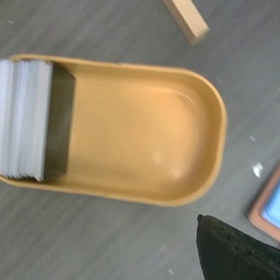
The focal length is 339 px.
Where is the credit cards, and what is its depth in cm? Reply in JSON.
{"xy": [19, 119], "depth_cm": 25.2}
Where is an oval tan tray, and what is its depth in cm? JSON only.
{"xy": [212, 111], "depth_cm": 26.5}
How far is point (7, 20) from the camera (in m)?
0.301
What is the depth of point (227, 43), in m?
0.281
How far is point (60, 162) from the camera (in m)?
0.304
